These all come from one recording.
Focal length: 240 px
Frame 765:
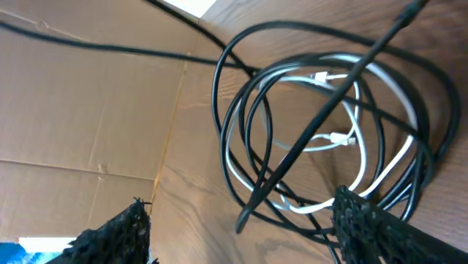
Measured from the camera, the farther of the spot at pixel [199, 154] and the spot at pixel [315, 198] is the spot at pixel [199, 154].
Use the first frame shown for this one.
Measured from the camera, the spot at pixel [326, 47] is 285 mm away.
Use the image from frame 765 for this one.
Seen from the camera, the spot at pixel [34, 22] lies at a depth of 641 mm.
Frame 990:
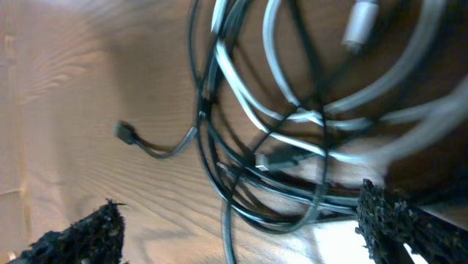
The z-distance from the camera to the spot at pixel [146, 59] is 230 mm.
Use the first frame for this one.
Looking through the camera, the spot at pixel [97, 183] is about 726 mm away.
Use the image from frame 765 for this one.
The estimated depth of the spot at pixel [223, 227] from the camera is 388 mm.
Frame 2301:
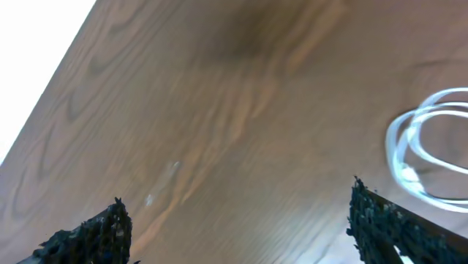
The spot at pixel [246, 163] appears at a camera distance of 301 mm.
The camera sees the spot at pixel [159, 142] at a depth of 348 mm.
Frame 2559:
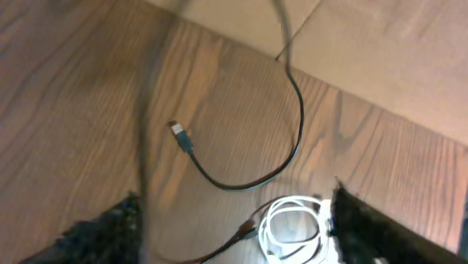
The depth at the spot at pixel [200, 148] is 338 mm.
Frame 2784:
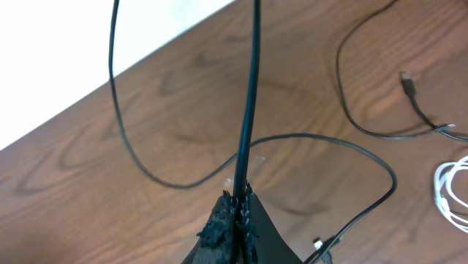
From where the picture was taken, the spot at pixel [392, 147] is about 384 mm away.
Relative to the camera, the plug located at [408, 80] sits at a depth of 406 mm.
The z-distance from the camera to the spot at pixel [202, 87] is 455 mm.
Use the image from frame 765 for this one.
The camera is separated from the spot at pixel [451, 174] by 159 mm.
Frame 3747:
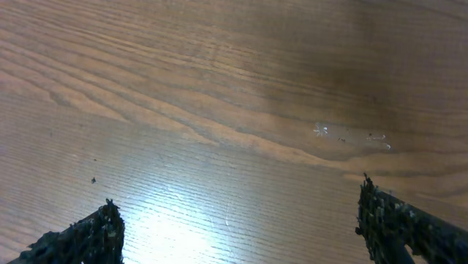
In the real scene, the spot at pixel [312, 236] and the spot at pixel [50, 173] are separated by 305 mm, point to point.
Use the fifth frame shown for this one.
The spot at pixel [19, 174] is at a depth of 460 mm.
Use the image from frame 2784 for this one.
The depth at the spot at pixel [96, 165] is 445 mm.
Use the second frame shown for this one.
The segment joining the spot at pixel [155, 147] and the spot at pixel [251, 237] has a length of 125 mm.
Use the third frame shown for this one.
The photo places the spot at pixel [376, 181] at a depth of 250 mm.
